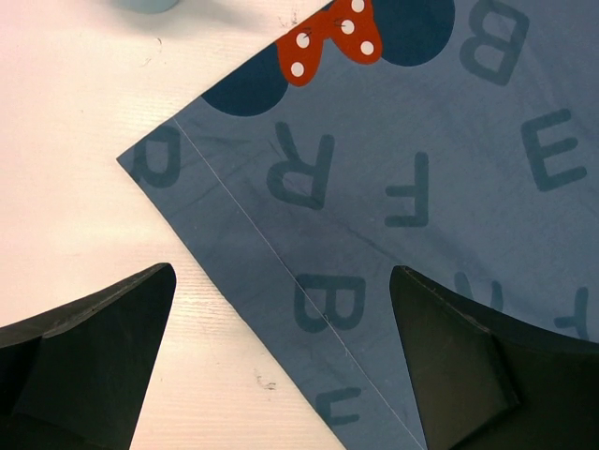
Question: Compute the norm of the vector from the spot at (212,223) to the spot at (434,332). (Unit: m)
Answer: Around 0.196 m.

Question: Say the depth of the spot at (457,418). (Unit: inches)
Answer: Around 3.5 in.

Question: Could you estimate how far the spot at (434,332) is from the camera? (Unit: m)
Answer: Around 0.104 m.

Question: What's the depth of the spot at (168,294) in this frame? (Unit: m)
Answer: Around 0.145 m.

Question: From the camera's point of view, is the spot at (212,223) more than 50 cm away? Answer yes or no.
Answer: No.

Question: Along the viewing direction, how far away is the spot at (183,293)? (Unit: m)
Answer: Around 0.274 m.

